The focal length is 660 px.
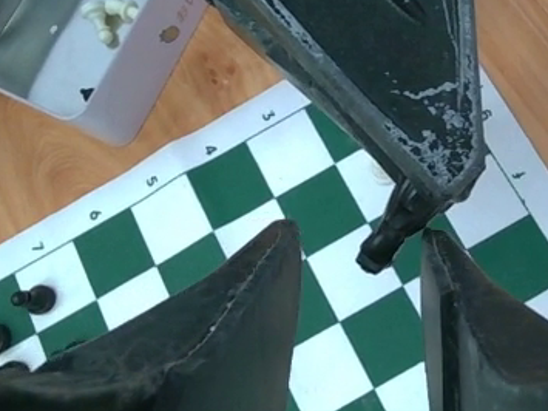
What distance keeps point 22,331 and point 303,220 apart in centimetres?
16.4

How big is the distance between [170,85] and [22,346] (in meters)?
0.16

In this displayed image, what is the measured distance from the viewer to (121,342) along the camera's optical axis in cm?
8.9

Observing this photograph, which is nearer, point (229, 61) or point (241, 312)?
point (241, 312)

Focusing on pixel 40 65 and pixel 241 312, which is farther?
pixel 40 65

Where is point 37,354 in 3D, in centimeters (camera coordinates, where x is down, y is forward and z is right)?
(7.8, 38.3, -12.3)

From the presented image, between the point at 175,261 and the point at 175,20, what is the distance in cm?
13.3

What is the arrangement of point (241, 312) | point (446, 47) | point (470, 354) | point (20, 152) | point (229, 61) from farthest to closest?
point (20, 152)
point (229, 61)
point (446, 47)
point (241, 312)
point (470, 354)

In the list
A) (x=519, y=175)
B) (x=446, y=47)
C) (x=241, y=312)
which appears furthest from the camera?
(x=519, y=175)

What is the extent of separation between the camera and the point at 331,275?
0.34m

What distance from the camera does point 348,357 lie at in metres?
0.34

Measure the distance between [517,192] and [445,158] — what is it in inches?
8.60

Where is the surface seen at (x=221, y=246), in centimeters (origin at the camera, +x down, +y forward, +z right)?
(2.1, 36.5, -2.6)

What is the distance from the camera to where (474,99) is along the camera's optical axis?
0.419 feet

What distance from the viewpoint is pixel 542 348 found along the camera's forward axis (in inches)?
2.96

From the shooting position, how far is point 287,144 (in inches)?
14.38

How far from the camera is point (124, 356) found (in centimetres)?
8.1

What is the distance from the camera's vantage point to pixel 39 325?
15.21 inches

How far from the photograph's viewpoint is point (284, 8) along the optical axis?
12.7 centimetres

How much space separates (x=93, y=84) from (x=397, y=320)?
0.22 metres

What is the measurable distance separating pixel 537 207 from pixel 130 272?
219 mm

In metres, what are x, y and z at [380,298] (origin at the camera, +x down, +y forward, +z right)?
(0.047, 0.336, 0.055)

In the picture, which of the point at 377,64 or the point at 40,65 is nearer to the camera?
the point at 377,64
